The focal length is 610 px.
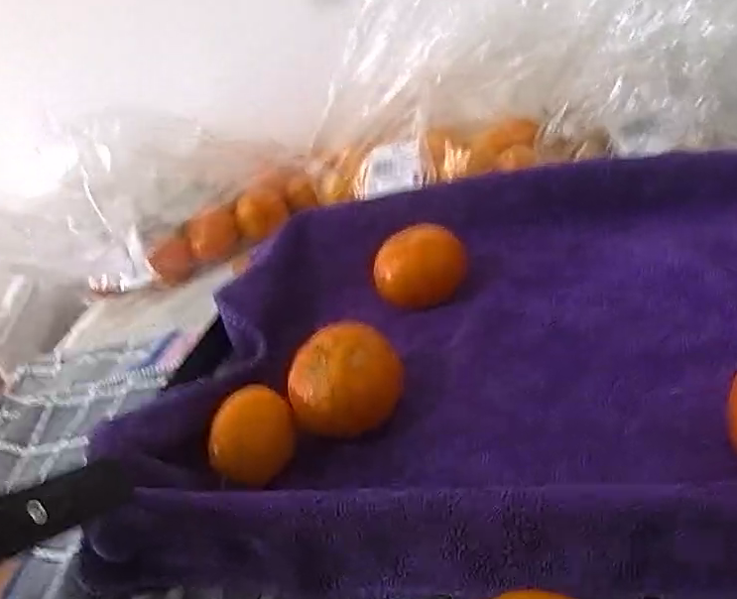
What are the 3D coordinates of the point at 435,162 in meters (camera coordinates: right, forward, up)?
(0.037, 0.372, 0.085)

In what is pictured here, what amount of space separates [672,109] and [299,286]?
0.701 feet

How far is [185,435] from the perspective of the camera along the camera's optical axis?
22.9cm

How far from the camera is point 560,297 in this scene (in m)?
0.245

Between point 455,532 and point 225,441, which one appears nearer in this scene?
point 455,532

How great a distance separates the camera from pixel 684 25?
10.69 inches

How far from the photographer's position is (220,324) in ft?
0.918

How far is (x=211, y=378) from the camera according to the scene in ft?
0.791

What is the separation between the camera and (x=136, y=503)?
0.185 m

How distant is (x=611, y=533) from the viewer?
11.7 cm

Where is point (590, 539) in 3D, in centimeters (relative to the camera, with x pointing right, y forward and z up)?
(4.8, 12.0, -5.2)

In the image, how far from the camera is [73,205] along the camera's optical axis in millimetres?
381

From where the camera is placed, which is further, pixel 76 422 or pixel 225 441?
pixel 76 422

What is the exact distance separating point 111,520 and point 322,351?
0.095 m

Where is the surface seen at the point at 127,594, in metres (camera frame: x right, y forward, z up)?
(-0.098, 0.201, -0.101)

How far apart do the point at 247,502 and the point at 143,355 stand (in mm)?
244

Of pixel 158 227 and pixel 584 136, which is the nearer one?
pixel 584 136

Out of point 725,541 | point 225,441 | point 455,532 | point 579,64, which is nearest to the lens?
point 725,541

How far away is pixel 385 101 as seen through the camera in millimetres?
404

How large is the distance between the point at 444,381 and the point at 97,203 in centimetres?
27.3

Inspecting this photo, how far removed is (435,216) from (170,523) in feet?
0.657

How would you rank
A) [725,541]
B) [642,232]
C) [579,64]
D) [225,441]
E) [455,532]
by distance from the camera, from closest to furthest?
[725,541], [455,532], [225,441], [642,232], [579,64]

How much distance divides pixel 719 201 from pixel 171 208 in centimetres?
35.5
